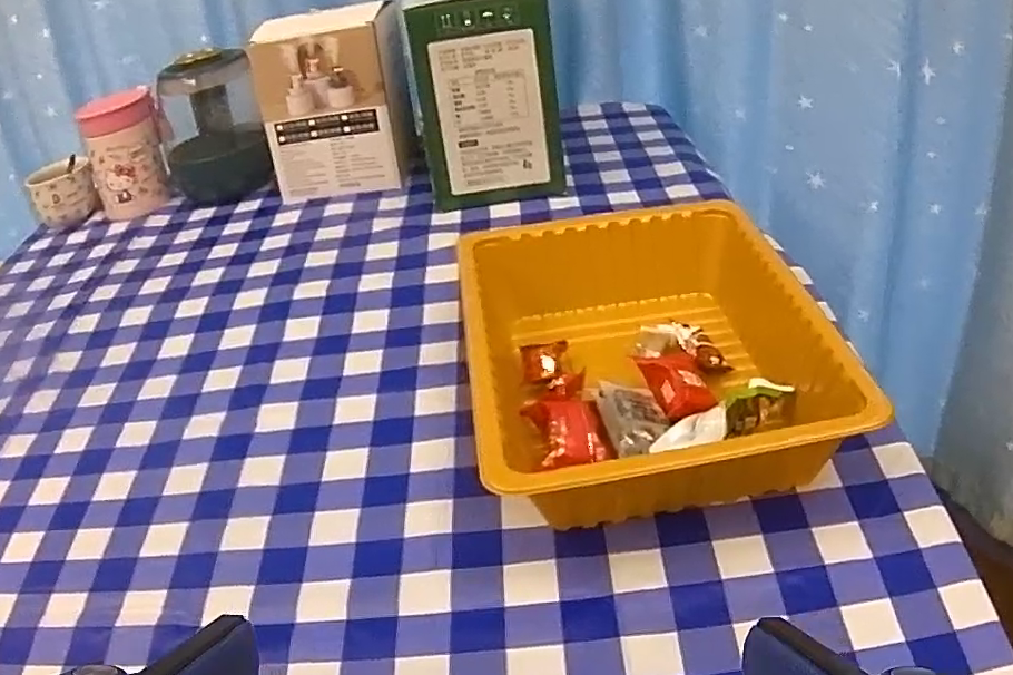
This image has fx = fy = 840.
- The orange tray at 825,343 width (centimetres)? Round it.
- Close to 22 centimetres.
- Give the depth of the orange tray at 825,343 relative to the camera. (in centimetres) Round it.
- Looks like 46 centimetres.
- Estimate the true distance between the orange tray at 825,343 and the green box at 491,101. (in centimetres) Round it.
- roughly 41 centimetres
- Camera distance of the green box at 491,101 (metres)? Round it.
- About 0.72 metres.
